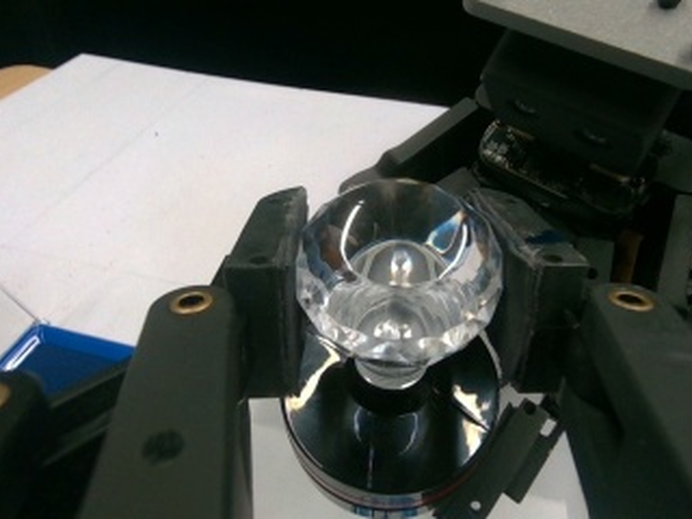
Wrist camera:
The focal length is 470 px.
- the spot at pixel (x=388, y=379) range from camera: 0.110 m.
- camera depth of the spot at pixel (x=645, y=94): 0.094 m.
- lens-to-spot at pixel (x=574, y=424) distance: 0.075 m.
